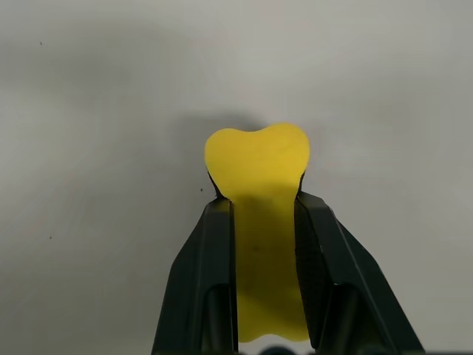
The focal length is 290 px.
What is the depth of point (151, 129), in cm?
11.4
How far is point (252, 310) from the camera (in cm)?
8.7
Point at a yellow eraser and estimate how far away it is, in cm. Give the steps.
Position in the image: (257, 154)
Edges: (256, 131), (259, 337)
Size in the image = √((259 − 256)² + (337 − 131)²) = 206 px
Real size ≈ 6.3 cm
Distance from the camera = focal length × real size / size in the image = 290 × 6.3 / 206 = 8.9 cm
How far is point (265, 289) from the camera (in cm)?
8.7
